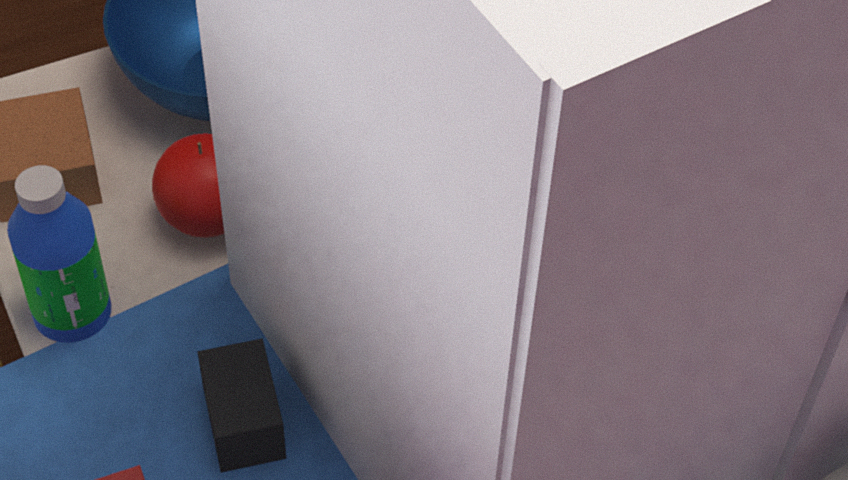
[request] Please report how much more distance separates the camera from the bottle near x=58, y=258 than from pixel x=480, y=134. [cm] Tell me briefly.
[reply] Around 38.6 cm, I think.
[request] Please compare pixel x=567, y=399 and pixel x=253, y=94 and say which is nearer to the camera. Tell me briefly.
[reply] That would be pixel x=567, y=399.
[request] Is it pixel x=100, y=379 or pixel x=536, y=339 that's farther from the camera? Tell me briefly.
[reply] I'd go with pixel x=100, y=379.
[request] Checking: how far is the box near x=242, y=405 from my camera right now (cm)? Tell me briefly.
[reply] Approximately 98.6 cm.
[request] Estimate the true distance between the bottle near x=58, y=258 and the box near x=242, y=405. [cm] Tell me briefly.
[reply] Looks like 15.4 cm.
[request] How far is pixel x=217, y=453 from where the picture was taken (cm)? Tell me briefly.
[reply] Pixel x=217, y=453 sits about 98.7 cm away.
[request] Estimate the real-world distance between pixel x=480, y=134 and pixel x=833, y=473. [cm] Tell me briefly.
[reply] Best guess: 51.7 cm.
